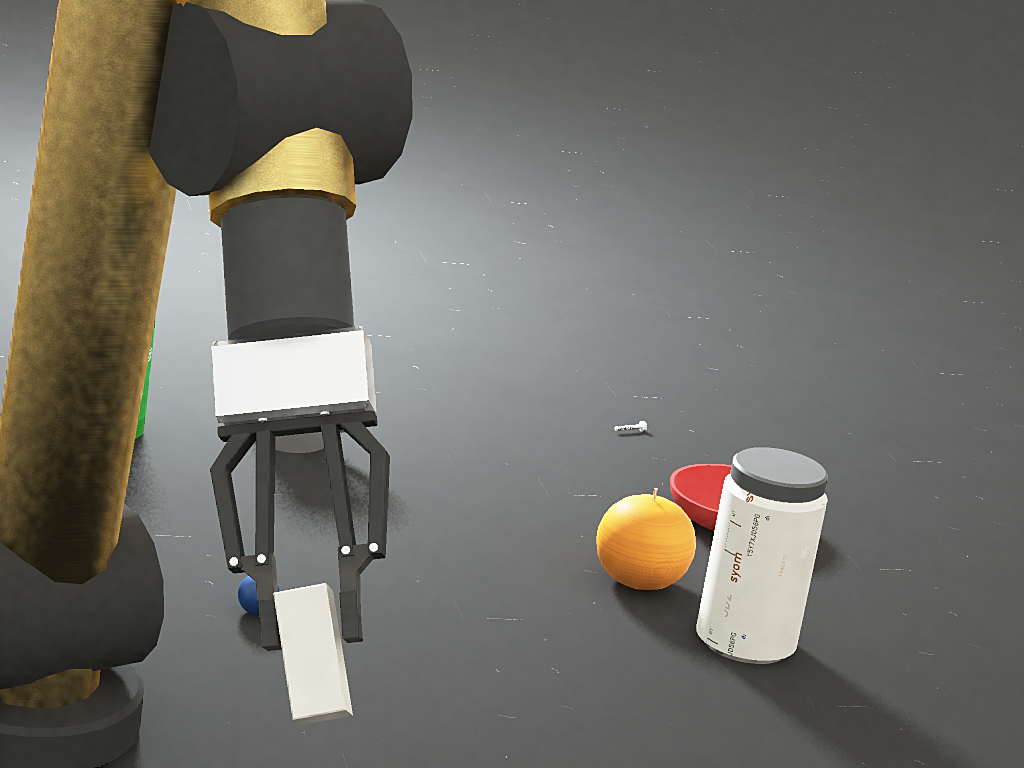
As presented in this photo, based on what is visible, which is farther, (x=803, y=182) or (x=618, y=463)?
(x=803, y=182)

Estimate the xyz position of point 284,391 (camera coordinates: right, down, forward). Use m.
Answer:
(-0.123, 0.004, 1.353)

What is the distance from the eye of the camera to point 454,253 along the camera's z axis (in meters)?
2.67

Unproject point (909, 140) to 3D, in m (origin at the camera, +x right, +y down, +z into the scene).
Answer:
(0.548, -0.336, 3.446)

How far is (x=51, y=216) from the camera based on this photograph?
1432 mm

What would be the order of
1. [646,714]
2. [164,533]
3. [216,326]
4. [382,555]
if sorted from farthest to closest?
[216,326] > [164,533] > [646,714] > [382,555]

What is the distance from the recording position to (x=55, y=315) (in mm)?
1453

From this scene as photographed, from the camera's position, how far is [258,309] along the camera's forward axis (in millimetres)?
1349

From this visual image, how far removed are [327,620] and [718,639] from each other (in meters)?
0.58

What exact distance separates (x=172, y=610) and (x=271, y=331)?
48.8 cm

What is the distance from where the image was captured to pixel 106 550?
154.3cm

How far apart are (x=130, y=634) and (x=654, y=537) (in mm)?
485

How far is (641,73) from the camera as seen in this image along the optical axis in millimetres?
3585

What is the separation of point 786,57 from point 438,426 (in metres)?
1.78

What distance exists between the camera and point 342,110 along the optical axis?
1.38 m

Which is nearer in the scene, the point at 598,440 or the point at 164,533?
the point at 164,533

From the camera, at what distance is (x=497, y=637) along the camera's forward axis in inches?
71.97
